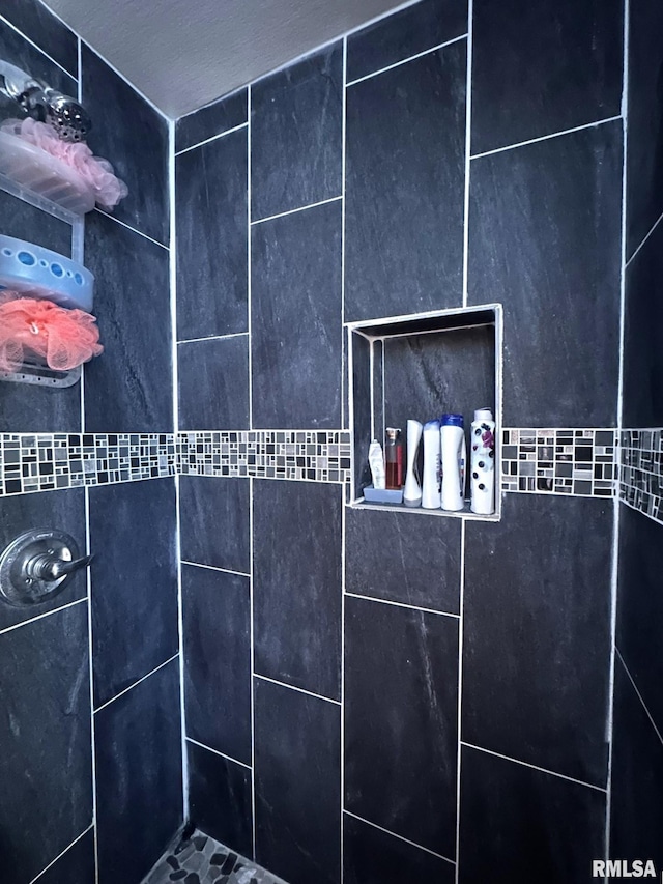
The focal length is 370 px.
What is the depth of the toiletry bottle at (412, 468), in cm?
88.1
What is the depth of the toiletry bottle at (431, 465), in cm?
83.9
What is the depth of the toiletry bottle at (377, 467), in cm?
92.9
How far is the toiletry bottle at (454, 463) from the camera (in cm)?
81.3
